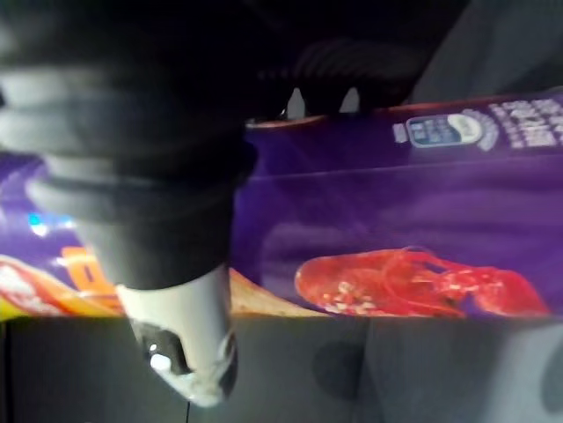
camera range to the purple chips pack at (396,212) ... 7.2 cm.
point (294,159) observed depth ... 7.5 cm.
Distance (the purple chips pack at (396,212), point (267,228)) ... 3.5 cm.
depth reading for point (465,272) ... 7.5 cm.
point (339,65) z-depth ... 6.4 cm.
